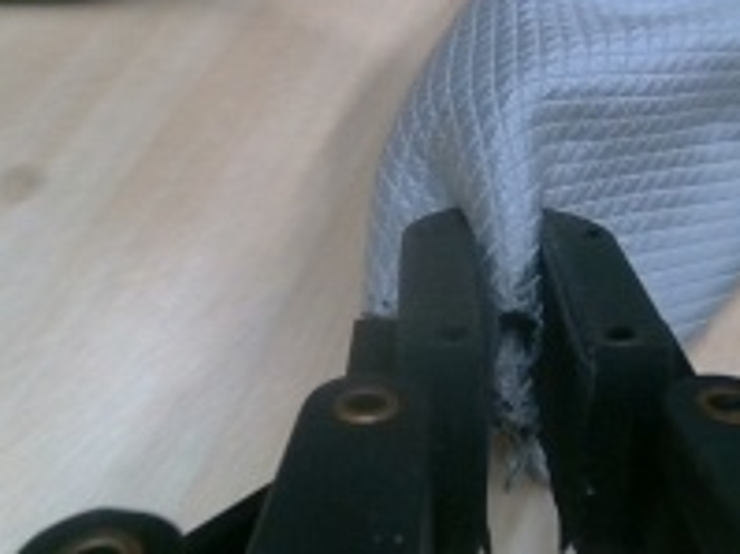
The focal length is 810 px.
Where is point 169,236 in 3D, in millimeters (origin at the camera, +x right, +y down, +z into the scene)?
(-29, -6, 121)

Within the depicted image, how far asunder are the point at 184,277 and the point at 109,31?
0.151 ft

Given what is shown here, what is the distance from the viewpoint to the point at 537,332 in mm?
89

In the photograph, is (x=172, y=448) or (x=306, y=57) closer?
(x=172, y=448)

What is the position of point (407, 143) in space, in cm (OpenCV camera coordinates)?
(0.5, -1.8, 10.6)

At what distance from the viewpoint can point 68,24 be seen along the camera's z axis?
0.437 feet

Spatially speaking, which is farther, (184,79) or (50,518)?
(184,79)

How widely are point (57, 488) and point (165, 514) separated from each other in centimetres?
1.4

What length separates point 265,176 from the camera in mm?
127

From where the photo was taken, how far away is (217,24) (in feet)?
0.451

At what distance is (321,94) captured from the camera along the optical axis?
0.441 ft

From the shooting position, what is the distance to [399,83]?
0.137m

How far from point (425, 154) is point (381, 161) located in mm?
19

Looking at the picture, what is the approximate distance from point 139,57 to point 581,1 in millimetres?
71

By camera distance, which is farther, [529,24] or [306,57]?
[306,57]

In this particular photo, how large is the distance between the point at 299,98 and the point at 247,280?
33 millimetres

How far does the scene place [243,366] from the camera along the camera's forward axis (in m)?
0.115

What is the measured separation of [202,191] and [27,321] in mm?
31

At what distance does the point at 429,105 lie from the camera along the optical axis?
0.104 metres

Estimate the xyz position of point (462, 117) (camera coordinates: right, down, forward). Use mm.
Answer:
(12, -20, 99)

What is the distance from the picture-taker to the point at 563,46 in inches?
4.06
